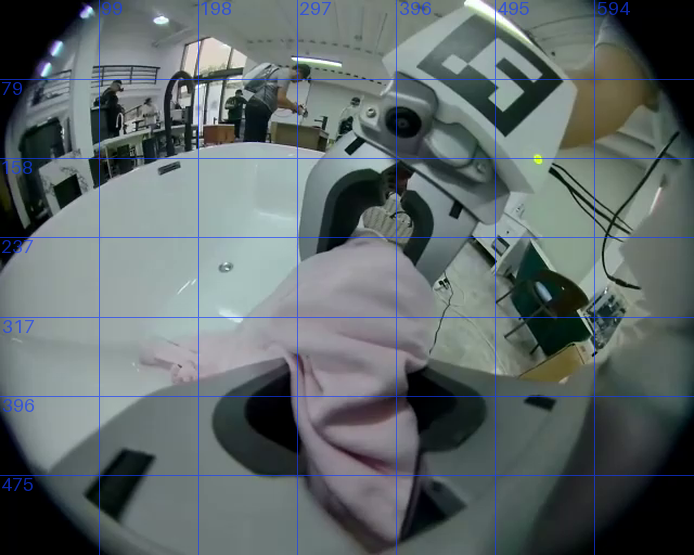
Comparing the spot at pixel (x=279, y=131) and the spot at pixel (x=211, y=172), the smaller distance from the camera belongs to the spot at pixel (x=211, y=172).
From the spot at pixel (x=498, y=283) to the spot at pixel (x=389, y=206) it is 1.837 meters.
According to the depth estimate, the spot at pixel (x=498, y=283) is 1.676 meters from the camera.
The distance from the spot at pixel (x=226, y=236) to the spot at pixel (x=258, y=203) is 0.390 meters.
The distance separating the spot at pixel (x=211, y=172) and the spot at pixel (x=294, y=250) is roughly 0.608 meters.
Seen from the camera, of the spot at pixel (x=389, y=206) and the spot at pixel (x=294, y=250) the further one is the spot at pixel (x=389, y=206).
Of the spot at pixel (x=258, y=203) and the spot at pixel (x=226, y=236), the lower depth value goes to the spot at pixel (x=226, y=236).
